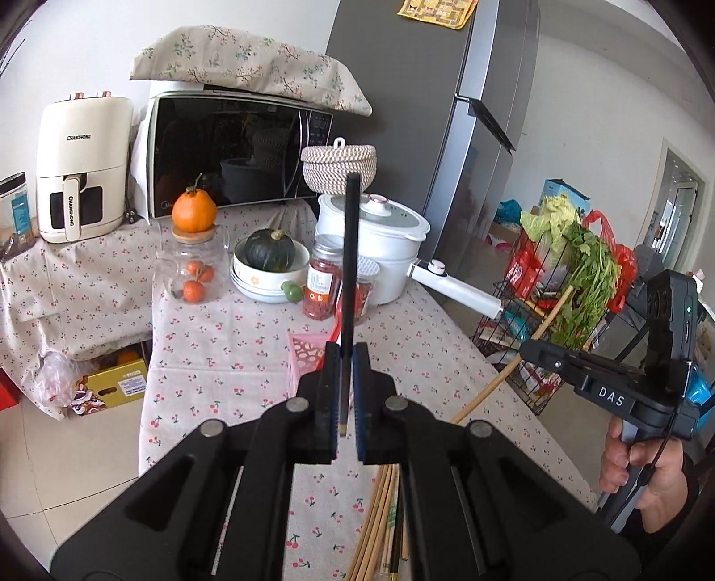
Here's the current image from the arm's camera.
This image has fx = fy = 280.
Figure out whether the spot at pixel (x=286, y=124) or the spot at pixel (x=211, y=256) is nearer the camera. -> spot at pixel (x=211, y=256)
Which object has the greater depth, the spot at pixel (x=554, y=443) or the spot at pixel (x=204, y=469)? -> spot at pixel (x=554, y=443)
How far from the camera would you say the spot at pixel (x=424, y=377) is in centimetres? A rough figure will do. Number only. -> 43
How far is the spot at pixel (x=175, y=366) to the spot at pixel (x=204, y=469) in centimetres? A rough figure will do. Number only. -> 36
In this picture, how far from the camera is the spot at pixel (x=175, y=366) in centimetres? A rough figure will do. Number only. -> 33
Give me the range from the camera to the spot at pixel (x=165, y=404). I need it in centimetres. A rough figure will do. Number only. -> 27
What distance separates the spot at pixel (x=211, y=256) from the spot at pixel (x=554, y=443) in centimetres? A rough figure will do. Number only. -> 70
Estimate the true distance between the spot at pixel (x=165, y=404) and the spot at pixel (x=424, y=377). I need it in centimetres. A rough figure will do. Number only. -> 40
